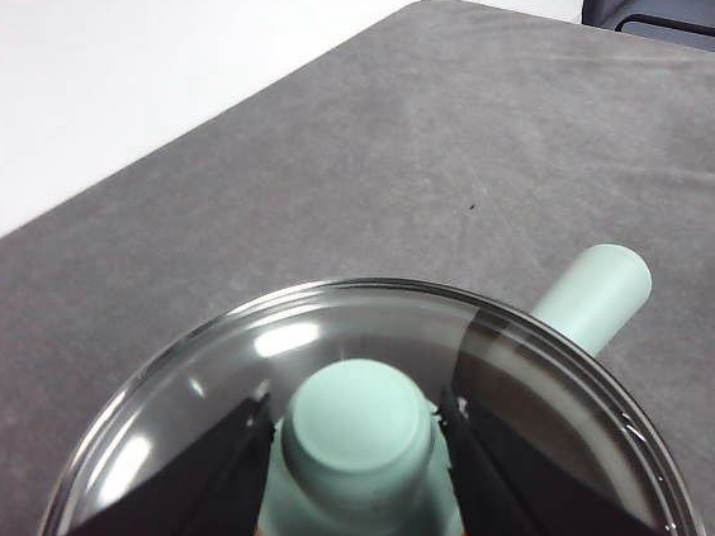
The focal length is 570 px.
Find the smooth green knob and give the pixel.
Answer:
(361,421)

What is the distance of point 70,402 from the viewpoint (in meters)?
0.344

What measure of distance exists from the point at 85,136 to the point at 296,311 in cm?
37.7

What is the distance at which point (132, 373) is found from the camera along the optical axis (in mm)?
358

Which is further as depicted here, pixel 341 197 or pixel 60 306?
pixel 341 197

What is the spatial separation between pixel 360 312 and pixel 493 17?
644mm

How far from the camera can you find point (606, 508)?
0.248ft

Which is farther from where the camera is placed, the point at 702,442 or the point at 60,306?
the point at 60,306

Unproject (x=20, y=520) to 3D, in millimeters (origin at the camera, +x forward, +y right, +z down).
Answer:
(294, -171, 128)

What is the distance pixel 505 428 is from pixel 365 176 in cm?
41.4

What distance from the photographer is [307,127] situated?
0.561 metres

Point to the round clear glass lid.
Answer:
(375,331)

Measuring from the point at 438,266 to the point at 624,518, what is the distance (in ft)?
1.118

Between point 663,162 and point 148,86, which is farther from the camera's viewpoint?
point 148,86

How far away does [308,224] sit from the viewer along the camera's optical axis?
0.454 metres

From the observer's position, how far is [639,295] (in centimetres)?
23.2

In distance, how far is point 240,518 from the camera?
0.099m

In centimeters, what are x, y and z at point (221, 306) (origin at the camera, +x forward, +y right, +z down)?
(39.6, -9.4, 2.6)

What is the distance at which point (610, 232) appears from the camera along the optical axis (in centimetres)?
42.7
